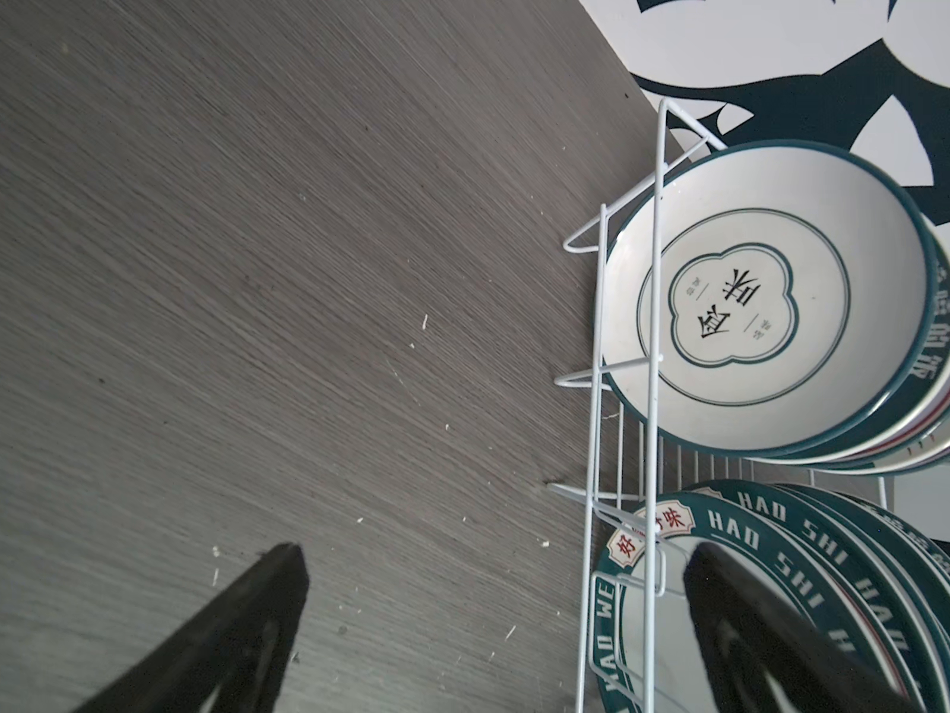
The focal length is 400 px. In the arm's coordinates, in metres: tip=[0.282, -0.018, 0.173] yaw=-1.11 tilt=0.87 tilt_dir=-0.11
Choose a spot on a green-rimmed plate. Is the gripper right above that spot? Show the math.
Green-rimmed plate: at (770, 296)
Where the gripper would land: (337, 497)
Offset right in the image ≈ 0.273 m
Offset up in the image ≈ 0.127 m
Image right, in the arm's axes = (cos(yaw), sin(yaw)) = (cos(-1.11), sin(-1.11)) = (0.445, -0.896)
Image up, in the arm's axes = (-sin(yaw), cos(yaw)) = (0.896, 0.445)
Move = offset right × image right + offset up × image up = 0.273 × (0.445, -0.896) + 0.127 × (0.896, 0.445) = (0.235, -0.188) m
New position = tip + move = (0.282, -0.018) + (0.235, -0.188) = (0.517, -0.206) m
Distance to move = √(0.235² + (-0.188)²) = 0.301 m
Lined up (within 0.02 m)? 0.301 ≥ 0.02, so no
